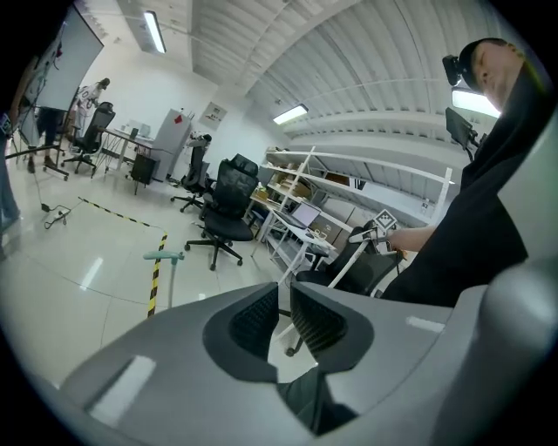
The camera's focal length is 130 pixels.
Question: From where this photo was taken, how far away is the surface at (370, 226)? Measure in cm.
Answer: Looks like 110 cm.

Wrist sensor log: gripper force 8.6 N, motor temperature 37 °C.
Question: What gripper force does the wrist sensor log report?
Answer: The reported gripper force is 8.6 N.

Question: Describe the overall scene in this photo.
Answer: This is a bright indoor workspace with a glossy pale floor, white walls and a high ceiling. Black office chairs stand near desks and white shelving, and a few people are around the room. A person in dark clothing is close to the camera on the right, and dark gripper fingers show at the bottom.

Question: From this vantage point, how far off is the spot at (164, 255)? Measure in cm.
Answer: It's about 31 cm away.

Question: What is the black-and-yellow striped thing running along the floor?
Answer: It is a strip of floor marking tape.

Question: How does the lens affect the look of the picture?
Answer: It is a wide fisheye-style view, with curved distortion and dark corners.

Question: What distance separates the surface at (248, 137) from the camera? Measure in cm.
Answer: Maybe 316 cm.

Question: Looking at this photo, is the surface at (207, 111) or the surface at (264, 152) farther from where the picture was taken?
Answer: The surface at (264, 152) is the more distant one.

